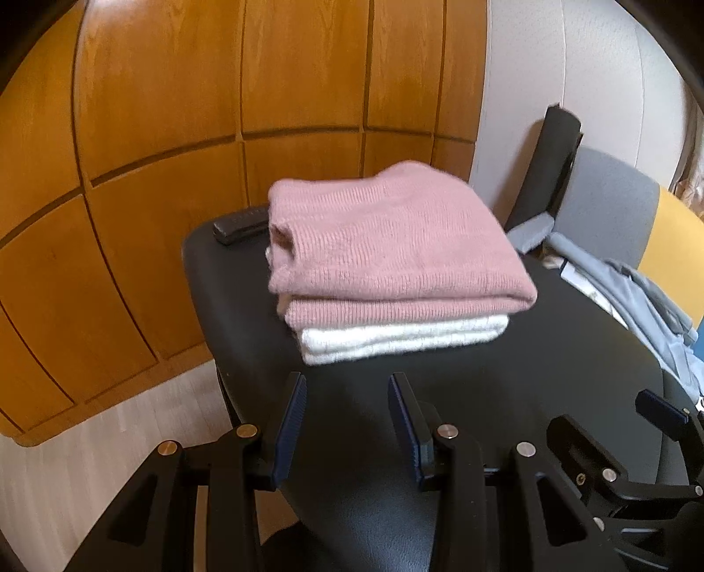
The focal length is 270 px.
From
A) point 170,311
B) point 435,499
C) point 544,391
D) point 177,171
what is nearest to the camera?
point 435,499

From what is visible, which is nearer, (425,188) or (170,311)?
(425,188)

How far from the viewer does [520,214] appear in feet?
2.843

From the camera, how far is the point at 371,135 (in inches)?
27.70

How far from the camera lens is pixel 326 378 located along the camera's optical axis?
0.242 meters

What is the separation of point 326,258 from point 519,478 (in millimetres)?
184

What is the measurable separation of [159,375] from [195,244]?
578 mm

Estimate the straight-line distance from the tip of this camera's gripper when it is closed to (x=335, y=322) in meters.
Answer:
0.087

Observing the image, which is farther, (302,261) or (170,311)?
(170,311)

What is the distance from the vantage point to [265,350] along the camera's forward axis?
25.9 cm

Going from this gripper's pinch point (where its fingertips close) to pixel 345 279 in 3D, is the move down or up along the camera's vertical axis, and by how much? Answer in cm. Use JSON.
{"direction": "up", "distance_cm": 5.4}

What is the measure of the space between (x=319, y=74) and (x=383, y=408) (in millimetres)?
727

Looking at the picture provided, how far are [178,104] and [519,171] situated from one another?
4.268 ft

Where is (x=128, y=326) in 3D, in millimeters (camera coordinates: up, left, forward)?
(-57, 604, 567)

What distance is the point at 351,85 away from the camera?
556mm

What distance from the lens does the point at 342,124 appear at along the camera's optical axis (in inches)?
24.69

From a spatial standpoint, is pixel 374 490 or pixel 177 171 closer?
pixel 374 490

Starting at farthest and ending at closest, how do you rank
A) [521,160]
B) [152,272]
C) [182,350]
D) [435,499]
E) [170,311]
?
1. [521,160]
2. [182,350]
3. [170,311]
4. [152,272]
5. [435,499]

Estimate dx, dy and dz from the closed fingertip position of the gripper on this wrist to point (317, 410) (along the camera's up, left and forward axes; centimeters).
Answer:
(-5.4, 2.4, 8.5)

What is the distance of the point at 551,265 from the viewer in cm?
61.7

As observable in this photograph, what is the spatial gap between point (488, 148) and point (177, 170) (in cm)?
129.7

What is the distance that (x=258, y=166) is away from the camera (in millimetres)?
571

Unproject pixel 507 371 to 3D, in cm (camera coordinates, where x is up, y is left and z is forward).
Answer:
(-7.1, -17.4, 25.0)

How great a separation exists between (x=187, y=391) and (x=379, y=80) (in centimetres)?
116.7

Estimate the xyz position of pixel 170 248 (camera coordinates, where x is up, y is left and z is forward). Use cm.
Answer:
(14.0, 42.9, 55.0)

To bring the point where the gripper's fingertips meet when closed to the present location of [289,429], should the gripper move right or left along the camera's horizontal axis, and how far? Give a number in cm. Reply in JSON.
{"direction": "left", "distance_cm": 2.0}

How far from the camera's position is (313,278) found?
195 millimetres
